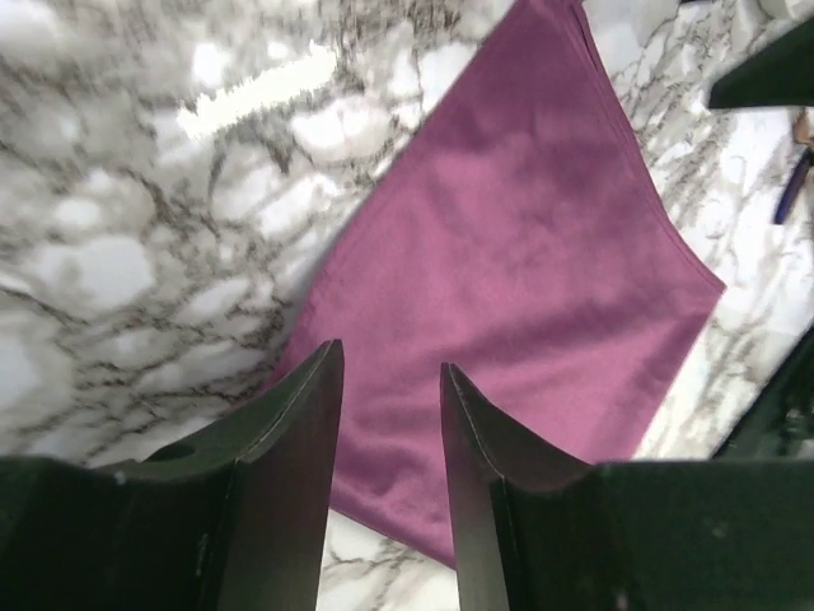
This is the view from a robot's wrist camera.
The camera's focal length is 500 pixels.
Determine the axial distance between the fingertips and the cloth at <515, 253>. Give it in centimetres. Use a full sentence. The cloth at <515, 253> lies ahead of the gripper tips, along the gripper axis, by 9.4 centimetres.
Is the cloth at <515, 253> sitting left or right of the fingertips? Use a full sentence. From the hand's current position, the cloth at <515, 253> is to the right.
